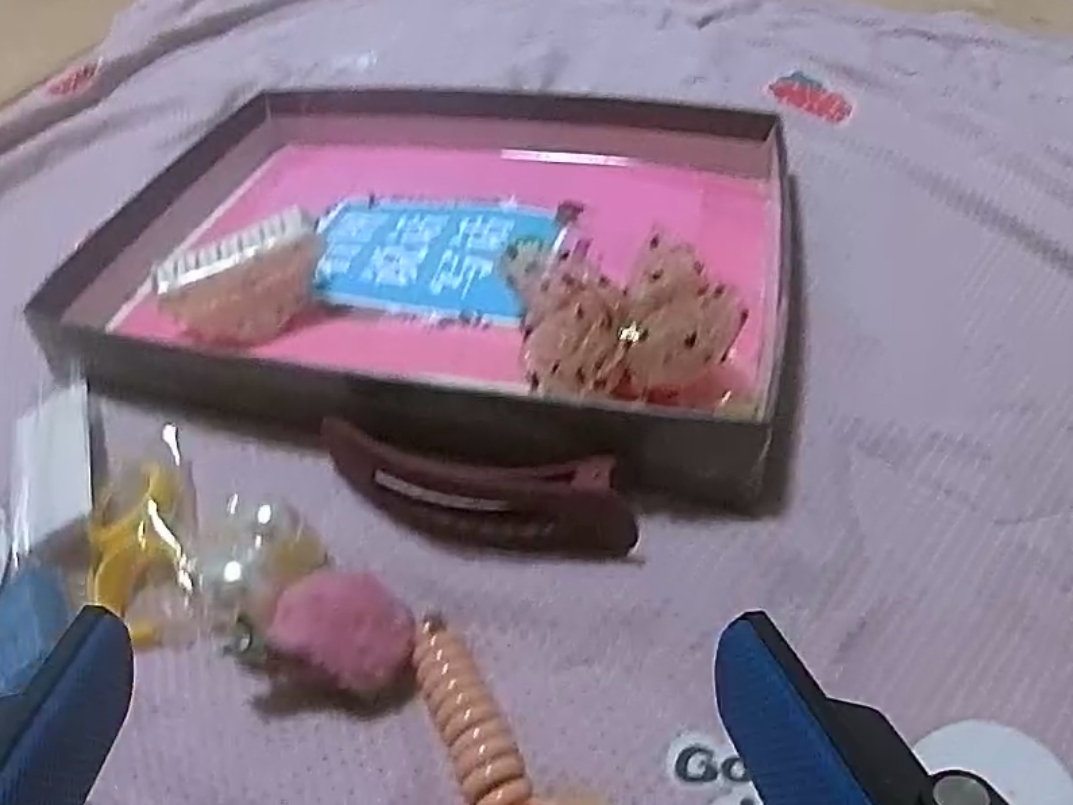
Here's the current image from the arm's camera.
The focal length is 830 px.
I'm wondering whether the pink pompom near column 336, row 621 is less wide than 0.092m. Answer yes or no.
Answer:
yes
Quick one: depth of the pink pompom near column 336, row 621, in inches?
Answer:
Approximately 8.8in.
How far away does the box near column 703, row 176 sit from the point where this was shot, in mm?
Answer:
Approximately 400mm.
